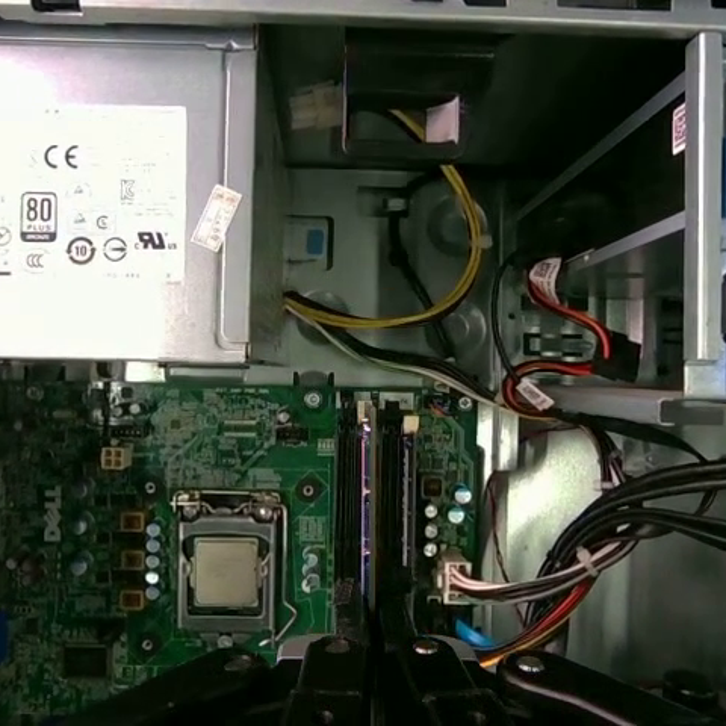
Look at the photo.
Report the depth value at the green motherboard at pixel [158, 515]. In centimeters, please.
28.3cm, roughly.
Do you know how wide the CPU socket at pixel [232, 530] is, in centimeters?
I'd say 4.7cm.
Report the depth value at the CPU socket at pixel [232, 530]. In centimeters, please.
Around 27.9cm.
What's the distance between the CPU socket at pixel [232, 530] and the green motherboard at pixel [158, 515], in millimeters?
Best guess: 37mm.
